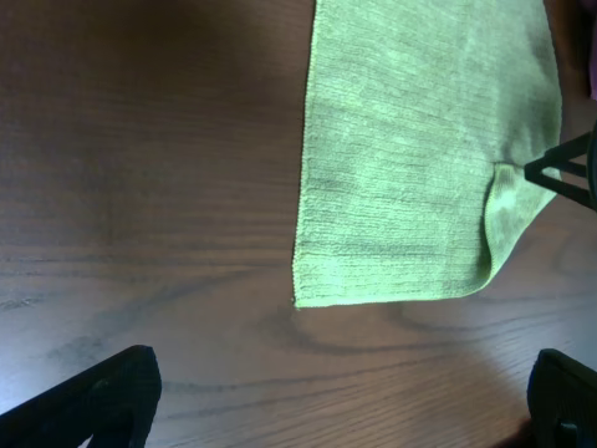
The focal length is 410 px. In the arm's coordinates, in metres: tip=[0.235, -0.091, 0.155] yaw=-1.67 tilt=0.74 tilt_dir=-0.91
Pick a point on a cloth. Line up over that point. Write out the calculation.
Cloth: pixel (432, 113)
Spot straight below the gripper: (178, 286)
Offset right in the picture: about 0.199 m
Offset up in the picture: about 0.136 m
Picture right, in the arm's axes = (cos(yaw), sin(yaw)) = (cos(-1.67), sin(-1.67)) = (-0.099, -0.995)
Picture up, in the arm's axes = (-sin(yaw), cos(yaw)) = (0.995, -0.099)
Move = offset right * picture right + offset up * picture up = 0.199 * (-0.099, -0.995) + 0.136 * (0.995, -0.099) = (0.116, -0.211) m
New position = tip + move = (0.235, -0.091) + (0.116, -0.211) = (0.351, -0.302) m
Length of the move = sqrt(0.116^2 + (-0.211)^2) = 0.241 m
Lined up to begin with (within 0.02 m)? 0.241 >= 0.02, so no
